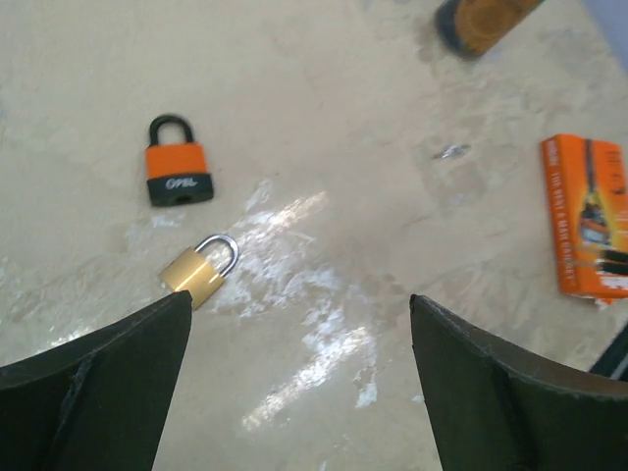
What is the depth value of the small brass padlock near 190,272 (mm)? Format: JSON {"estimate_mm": 274}
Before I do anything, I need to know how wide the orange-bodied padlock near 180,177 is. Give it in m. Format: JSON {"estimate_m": 0.040}
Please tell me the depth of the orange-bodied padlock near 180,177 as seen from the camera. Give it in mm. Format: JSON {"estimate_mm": 274}
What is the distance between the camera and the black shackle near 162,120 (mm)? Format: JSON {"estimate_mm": 294}
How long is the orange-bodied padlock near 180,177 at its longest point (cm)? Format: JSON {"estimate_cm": 7.4}
